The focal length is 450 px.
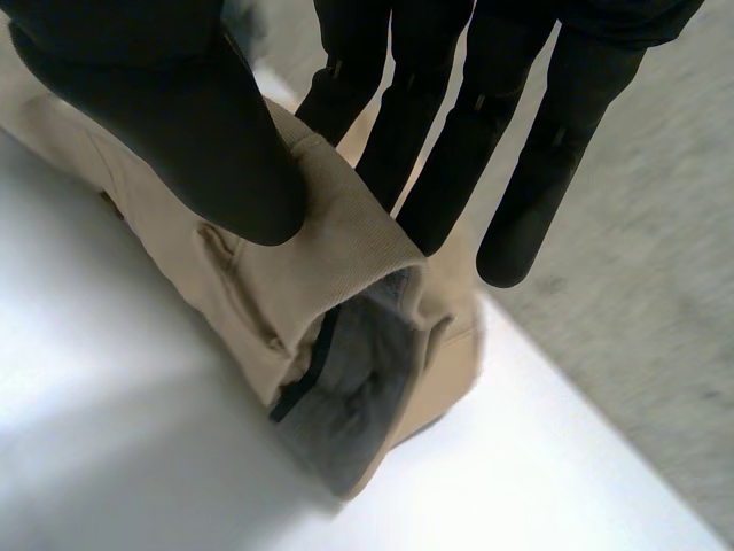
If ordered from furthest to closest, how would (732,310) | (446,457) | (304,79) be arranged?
(304,79)
(732,310)
(446,457)

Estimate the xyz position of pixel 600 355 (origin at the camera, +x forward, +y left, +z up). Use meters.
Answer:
(0.550, -0.291, -0.102)

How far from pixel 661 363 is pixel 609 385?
6.2 cm

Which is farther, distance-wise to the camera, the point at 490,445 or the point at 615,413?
the point at 615,413

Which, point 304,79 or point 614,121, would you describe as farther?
point 304,79

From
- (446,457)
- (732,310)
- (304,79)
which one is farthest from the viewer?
(304,79)

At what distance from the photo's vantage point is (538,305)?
0.580 meters

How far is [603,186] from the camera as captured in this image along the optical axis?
531 mm

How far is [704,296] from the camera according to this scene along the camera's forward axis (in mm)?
492

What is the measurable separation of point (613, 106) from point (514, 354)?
309 millimetres

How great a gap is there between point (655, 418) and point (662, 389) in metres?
0.036

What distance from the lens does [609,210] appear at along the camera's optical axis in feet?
1.740

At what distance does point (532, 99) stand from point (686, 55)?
0.159m

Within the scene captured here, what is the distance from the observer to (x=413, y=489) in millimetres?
273

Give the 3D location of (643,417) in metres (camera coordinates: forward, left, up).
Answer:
(0.533, -0.334, -0.173)

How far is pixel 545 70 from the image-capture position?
1.808ft

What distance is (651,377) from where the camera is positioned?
52.5 centimetres

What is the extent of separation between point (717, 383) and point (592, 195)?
0.249 meters

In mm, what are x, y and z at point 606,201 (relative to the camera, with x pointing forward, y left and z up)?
(531, -287, 83)

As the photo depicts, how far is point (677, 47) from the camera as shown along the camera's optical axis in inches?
19.05

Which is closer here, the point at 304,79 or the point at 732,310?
the point at 732,310

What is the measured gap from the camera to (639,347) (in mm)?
528

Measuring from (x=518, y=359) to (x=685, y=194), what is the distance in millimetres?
258
